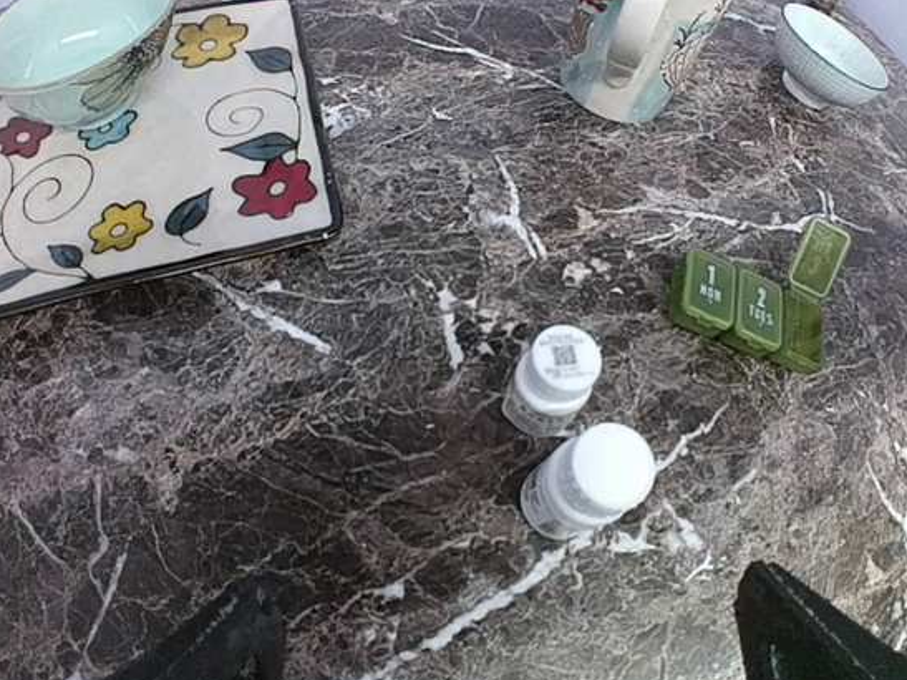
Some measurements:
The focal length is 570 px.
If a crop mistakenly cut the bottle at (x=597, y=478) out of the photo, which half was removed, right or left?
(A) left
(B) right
(B)
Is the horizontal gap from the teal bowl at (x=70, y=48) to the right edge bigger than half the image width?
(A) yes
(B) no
(A)
